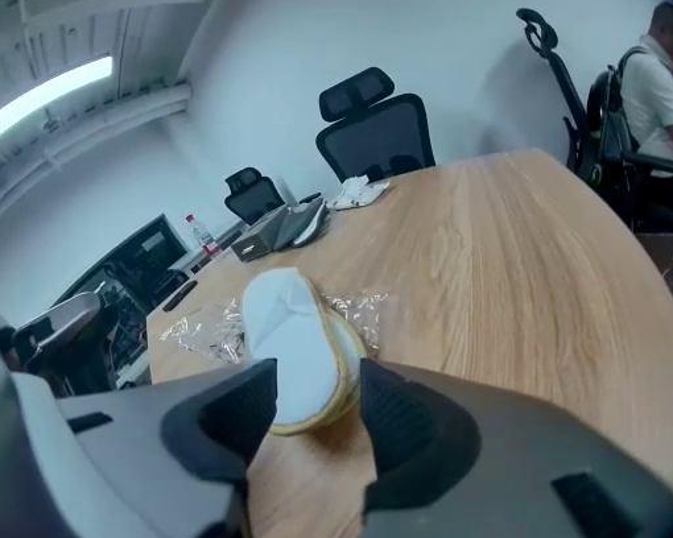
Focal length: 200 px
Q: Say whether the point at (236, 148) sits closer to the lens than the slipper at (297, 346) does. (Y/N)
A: N
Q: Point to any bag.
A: (198, 321)
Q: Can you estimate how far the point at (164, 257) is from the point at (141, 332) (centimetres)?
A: about 105 cm
